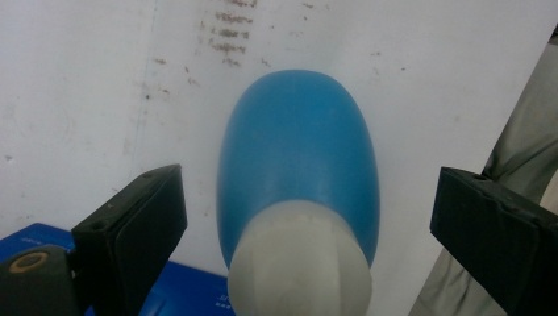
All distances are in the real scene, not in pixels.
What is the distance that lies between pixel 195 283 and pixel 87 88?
0.20 meters

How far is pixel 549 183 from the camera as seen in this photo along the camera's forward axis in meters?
0.34

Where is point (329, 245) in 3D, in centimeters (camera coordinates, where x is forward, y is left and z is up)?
(6.2, -1.1, -1.9)

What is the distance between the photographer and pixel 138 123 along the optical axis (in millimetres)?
245

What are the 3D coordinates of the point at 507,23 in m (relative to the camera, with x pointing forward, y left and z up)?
(0.212, -0.172, 0.101)

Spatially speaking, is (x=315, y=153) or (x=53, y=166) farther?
(x=53, y=166)

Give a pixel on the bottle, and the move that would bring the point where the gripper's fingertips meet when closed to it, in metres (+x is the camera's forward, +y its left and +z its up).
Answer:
[299,178], offset (-0.037, 0.005, 0.001)

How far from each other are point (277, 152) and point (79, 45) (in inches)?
9.44

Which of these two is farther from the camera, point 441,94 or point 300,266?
point 441,94

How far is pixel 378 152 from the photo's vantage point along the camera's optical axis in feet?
0.79

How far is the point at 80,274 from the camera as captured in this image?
6.1cm

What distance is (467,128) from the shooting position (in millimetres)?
233

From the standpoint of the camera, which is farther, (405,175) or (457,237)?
(405,175)

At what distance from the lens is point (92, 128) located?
0.816 feet

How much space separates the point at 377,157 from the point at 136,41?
220 millimetres

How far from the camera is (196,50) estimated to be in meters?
0.23

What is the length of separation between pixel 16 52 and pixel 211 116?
17.0cm

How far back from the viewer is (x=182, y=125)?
244 mm
